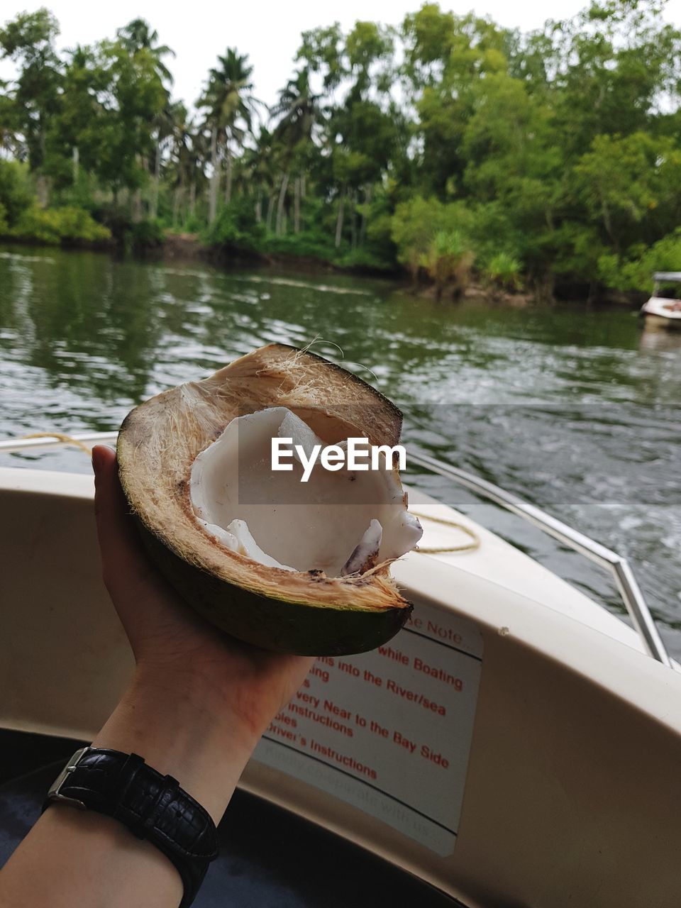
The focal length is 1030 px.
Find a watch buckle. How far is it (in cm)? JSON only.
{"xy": [62, 779], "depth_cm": 36.8}
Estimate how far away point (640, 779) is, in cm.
46.2
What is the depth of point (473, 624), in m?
0.509
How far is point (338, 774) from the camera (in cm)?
57.9
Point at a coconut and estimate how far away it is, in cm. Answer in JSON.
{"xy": [267, 513], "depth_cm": 44.0}
